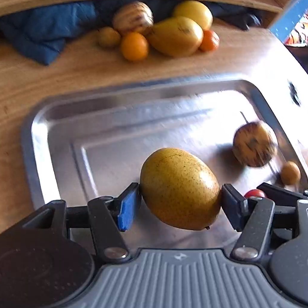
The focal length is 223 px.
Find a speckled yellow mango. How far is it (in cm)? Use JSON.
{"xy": [180, 189], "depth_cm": 12.7}
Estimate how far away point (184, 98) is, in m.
0.258
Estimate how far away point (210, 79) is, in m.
0.274
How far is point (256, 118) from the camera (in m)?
0.291
